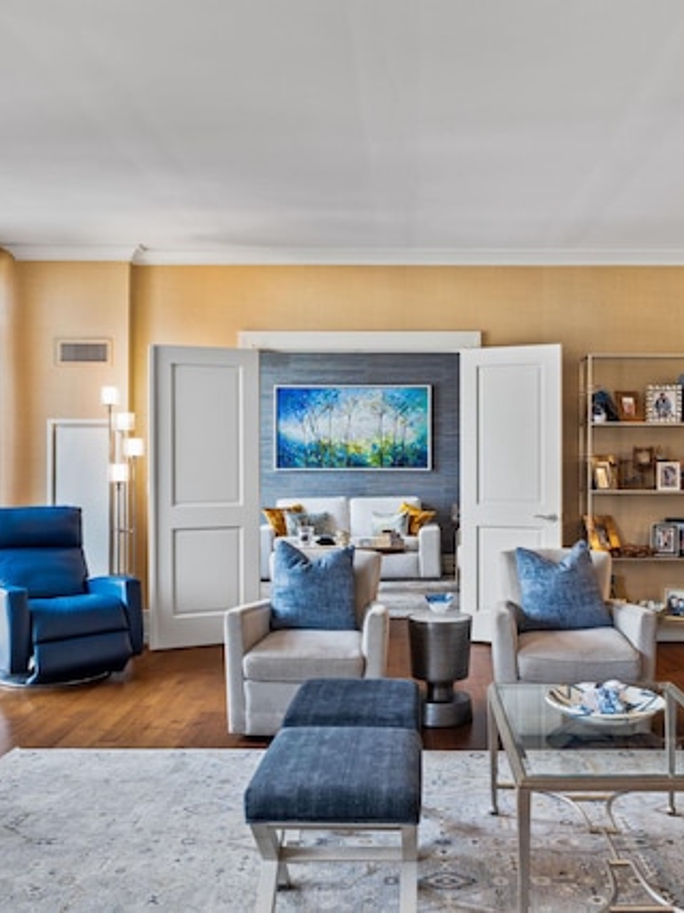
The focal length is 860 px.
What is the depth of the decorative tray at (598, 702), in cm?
289.5
